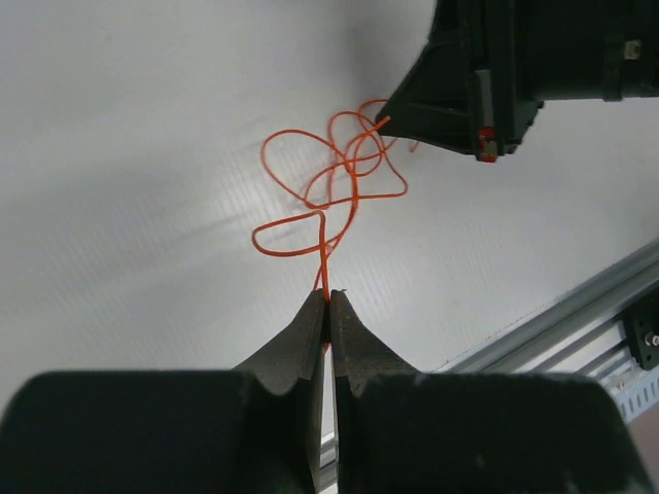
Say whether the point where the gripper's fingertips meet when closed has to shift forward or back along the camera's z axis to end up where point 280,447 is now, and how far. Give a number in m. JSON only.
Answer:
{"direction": "back", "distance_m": 0.098}

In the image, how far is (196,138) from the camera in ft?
0.840

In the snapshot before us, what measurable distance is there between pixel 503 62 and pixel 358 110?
0.131 meters

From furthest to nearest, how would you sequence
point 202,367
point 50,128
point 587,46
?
point 202,367 > point 50,128 > point 587,46

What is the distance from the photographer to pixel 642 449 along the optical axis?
423 mm

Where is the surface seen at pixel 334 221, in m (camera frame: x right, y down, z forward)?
(0.002, -0.023, 0.291)

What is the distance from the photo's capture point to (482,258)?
336mm

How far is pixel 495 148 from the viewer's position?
199mm

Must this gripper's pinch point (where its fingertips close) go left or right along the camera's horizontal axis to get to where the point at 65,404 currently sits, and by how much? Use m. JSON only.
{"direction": "left", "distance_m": 0.019}

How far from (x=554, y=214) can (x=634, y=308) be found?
0.136 meters

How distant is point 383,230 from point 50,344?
23.0 centimetres

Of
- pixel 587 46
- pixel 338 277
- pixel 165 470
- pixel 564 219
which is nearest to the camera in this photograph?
pixel 165 470

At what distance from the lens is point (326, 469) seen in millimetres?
104

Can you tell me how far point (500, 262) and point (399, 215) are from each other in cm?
10.6

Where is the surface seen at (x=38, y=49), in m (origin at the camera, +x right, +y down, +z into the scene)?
(-0.165, -0.115, 0.225)

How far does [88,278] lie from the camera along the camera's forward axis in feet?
0.802

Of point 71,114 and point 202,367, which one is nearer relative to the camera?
point 71,114

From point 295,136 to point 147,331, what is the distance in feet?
0.529

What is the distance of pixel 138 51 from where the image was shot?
0.241 m

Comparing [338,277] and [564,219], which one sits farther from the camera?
[564,219]

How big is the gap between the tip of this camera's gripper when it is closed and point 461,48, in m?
0.135

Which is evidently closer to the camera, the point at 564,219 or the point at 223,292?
the point at 223,292

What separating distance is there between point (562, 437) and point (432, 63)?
0.217 m

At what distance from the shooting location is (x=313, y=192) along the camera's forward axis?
28.4 centimetres

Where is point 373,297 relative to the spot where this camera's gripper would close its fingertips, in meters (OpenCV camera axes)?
(0.033, 0.017, 0.158)

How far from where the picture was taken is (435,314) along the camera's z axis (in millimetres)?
327

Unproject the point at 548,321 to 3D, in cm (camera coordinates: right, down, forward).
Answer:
(19.8, 6.2, 36.6)
